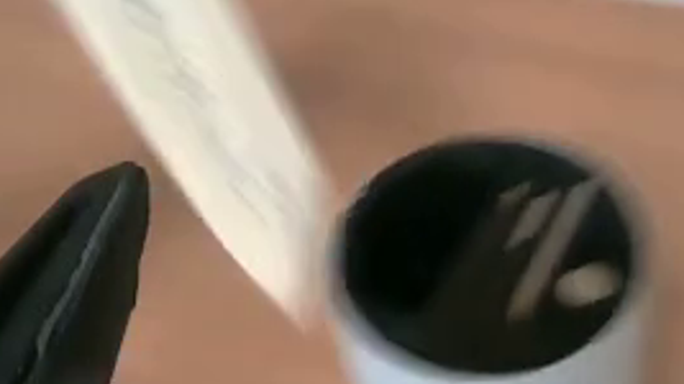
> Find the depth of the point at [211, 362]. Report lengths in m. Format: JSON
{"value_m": 0.629}
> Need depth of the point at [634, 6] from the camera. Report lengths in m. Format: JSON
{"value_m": 0.812}
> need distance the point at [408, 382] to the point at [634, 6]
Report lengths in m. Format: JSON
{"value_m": 0.596}
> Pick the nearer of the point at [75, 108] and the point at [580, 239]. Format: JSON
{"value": "point at [580, 239]"}
